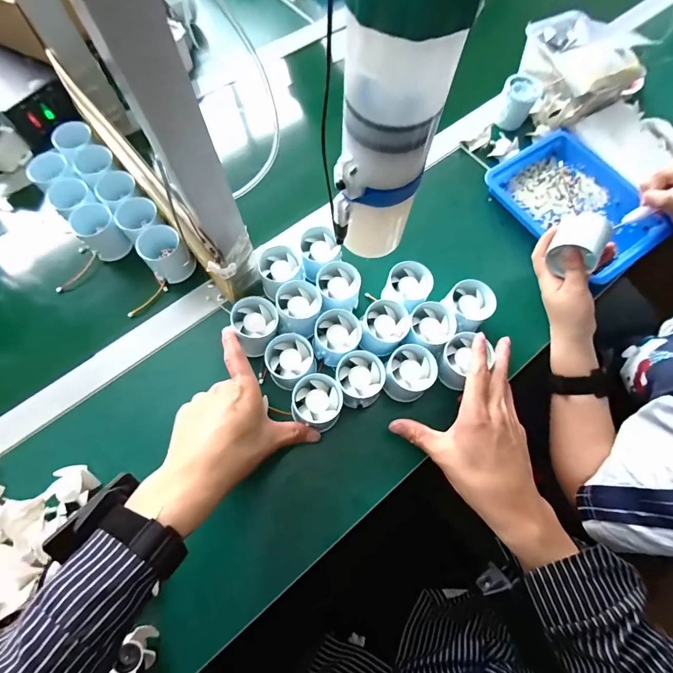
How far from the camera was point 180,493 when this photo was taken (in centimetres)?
26.0

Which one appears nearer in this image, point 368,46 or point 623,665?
point 368,46

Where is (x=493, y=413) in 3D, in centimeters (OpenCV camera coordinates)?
(15.0, 7.3, 33.4)

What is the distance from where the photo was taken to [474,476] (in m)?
0.320

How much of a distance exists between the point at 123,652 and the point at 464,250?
598 millimetres

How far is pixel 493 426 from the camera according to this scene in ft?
1.065

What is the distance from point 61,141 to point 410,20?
22.26 inches

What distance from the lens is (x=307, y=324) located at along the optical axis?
1.294 ft

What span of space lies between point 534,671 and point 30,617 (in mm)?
500

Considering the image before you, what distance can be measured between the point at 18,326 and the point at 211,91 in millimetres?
631

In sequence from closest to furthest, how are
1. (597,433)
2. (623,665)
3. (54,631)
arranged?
(54,631) < (623,665) < (597,433)

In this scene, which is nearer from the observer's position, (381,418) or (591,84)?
(381,418)

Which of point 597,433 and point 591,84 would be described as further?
point 591,84

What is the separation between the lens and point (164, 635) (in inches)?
13.12

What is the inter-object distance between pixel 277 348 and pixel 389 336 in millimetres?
125

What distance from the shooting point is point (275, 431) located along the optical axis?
1.122 ft

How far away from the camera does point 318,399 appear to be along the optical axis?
14.54 inches

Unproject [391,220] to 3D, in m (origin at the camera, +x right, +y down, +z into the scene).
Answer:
(0.042, -0.089, 0.269)

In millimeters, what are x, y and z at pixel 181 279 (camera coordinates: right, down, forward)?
(-203, -74, 458)

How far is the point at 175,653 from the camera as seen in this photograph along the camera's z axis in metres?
0.330

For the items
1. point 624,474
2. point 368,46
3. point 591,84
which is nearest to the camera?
point 368,46

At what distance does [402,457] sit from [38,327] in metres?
0.842

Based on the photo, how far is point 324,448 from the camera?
0.389m
